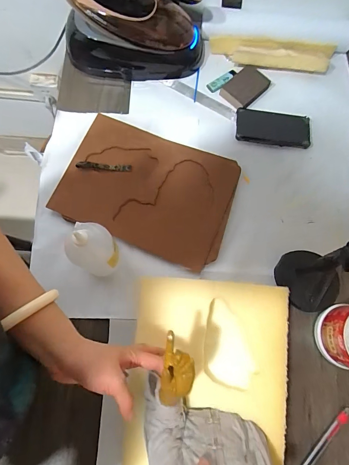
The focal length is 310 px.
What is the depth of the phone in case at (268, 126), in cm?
68.4
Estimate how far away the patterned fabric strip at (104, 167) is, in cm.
62.7
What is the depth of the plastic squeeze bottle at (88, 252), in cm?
52.2
